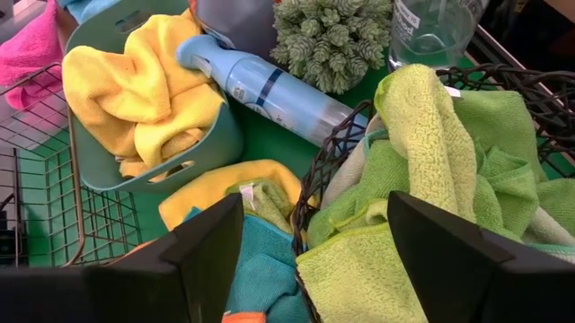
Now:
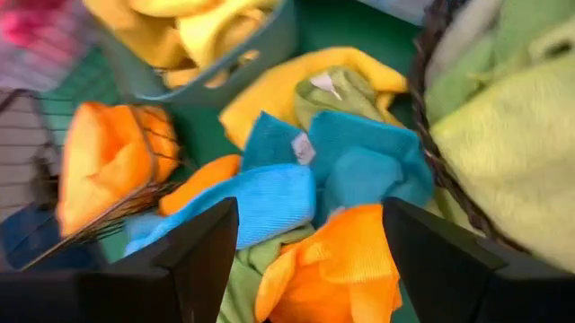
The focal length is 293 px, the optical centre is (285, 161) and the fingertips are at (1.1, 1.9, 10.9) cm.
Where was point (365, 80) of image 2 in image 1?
[284, 193]
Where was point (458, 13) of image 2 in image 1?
[343, 163]
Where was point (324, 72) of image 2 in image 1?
[251, 182]
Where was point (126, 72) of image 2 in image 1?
[79, 161]
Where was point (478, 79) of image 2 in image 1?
[334, 225]
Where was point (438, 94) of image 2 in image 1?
[314, 227]
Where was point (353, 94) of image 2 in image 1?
[267, 206]
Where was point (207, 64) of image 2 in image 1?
[153, 163]
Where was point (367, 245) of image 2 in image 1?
out of view
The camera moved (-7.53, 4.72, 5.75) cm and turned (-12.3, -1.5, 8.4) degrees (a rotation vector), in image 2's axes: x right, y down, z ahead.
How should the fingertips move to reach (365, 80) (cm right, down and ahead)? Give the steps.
Match in image 1: (284, 193)
Lens distortion: small
With the camera's turn undone = (284, 193) rotated by (12.3, 1.5, -8.4) degrees = (292, 129)
Disparity in x = 292 - 365 = -73 px
Pixels from centre = 292 - 285 = 7 px
Depth = (focal length · move right - pixels from centre · move ahead) / disparity = (293 · (-7.53) - 7 · 5.75) / (-73) = (-2206.29 - 40.25) / (-73) = -2246.54 / (-73) = 30.8 cm
Right of the camera = (x - centre x) · depth / focal length = (365 - 285) · 30.8 / 293 = 8.4 cm
Down from the camera = (y - centre y) · depth / focal length = (80 - 161) · 30.8 / 293 = -8.5 cm
From the fingertips = (right, down, depth) - fingertips = (8.4, -8.5, 30.8) - (1.1, 1.9, 10.9) = (7.3, -10.4, 19.9) cm
Between the fingers? no
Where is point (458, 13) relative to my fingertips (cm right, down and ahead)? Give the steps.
Match in image 1: (343, 163)
Lens distortion: small
With the camera's turn undone = (343, 163) rotated by (12.3, 1.5, -8.4) degrees = (348, 90)
Disparity in x = 348 - 458 = -110 px
Pixels from centre = 348 - 285 = 63 px
Depth = (focal length · move right - pixels from centre · move ahead) / disparity = (293 · (-7.53) - 63 · 5.75) / (-110) = (-2206.29 - 362.25) / (-110) = -2568.54 / (-110) = 23.4 cm
Right of the camera ≈ 14.0 cm
Down from the camera ≈ -12.0 cm
From the fingertips = (right, down, depth) - fingertips = (14.0, -12.0, 23.4) - (1.1, 1.9, 10.9) = (12.9, -13.9, 12.5) cm
Between the fingers? no
